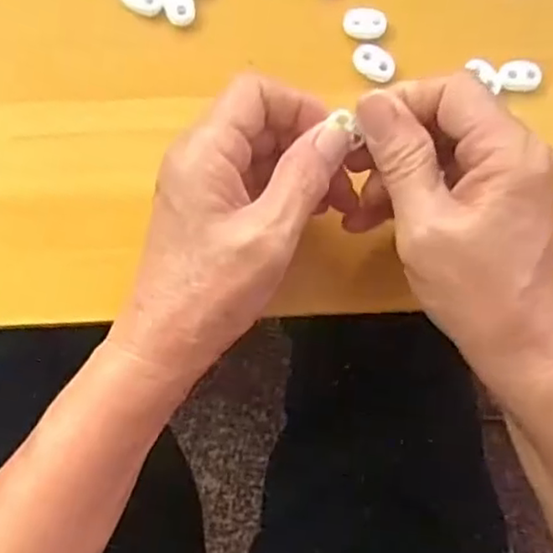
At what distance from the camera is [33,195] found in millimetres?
317

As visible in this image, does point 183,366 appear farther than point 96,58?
No

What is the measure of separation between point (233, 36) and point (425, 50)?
10.2 centimetres

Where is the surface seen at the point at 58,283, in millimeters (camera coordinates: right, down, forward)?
(-109, 4, 321)

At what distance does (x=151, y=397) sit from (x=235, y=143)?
0.346ft

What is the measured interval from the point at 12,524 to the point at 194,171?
5.98 inches

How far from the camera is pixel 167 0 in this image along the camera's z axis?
34.1 cm

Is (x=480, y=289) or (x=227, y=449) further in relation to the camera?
(x=227, y=449)

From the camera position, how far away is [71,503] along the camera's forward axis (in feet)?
0.811

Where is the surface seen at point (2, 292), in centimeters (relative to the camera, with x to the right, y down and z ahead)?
(-13.3, 0.8, 31.2)

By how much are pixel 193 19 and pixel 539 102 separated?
18.8 cm

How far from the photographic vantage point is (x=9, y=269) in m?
0.313

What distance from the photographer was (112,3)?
0.339 meters

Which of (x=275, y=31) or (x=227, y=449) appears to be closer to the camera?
(x=275, y=31)

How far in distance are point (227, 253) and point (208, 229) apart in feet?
0.040

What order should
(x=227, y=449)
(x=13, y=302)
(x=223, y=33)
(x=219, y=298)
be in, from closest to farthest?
1. (x=219, y=298)
2. (x=13, y=302)
3. (x=223, y=33)
4. (x=227, y=449)

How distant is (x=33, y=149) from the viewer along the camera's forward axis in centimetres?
31.8

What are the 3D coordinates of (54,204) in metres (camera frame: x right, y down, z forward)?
(-0.110, -0.036, 0.321)

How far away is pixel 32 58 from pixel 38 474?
201 millimetres

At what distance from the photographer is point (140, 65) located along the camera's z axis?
33.9 centimetres

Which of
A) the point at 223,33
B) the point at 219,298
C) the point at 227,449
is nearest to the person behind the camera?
the point at 219,298

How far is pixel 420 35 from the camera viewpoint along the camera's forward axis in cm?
36.1

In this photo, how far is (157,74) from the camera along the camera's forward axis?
1.119 feet
